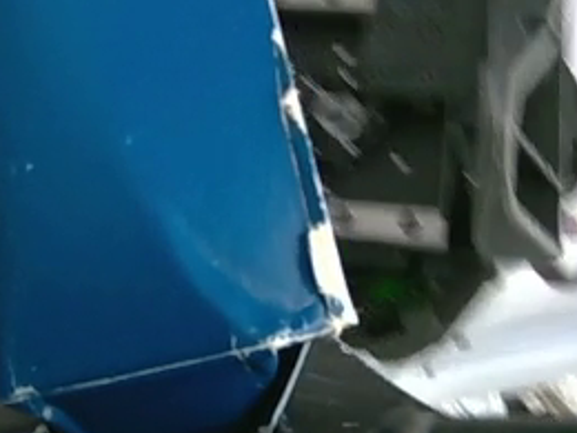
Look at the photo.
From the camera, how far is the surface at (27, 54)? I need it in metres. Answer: 0.077m.
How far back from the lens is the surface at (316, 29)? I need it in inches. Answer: 12.0in.
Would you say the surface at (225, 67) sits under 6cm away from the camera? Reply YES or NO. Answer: NO.
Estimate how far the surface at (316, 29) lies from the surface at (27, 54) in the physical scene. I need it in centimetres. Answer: 23.6cm.
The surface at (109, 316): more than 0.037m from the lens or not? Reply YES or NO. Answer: YES.
